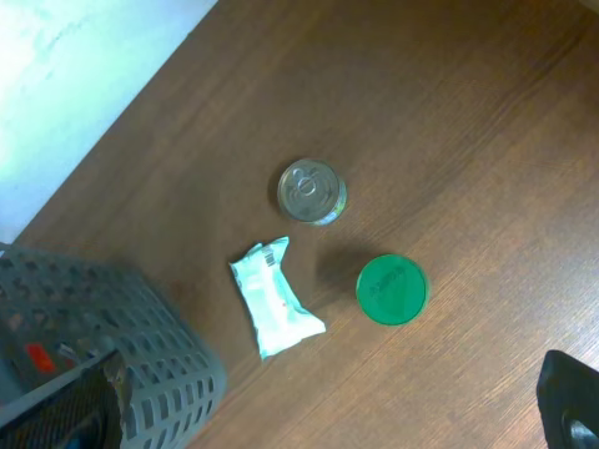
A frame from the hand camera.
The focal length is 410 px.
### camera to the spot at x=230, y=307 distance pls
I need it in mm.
about 516mm

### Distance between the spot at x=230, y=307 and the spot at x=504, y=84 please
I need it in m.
about 0.419m

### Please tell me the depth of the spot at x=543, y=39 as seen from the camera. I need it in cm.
about 42.7cm

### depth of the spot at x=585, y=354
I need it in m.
about 0.374m

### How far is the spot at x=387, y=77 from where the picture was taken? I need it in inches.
about 19.1in

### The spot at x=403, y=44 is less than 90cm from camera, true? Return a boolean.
true

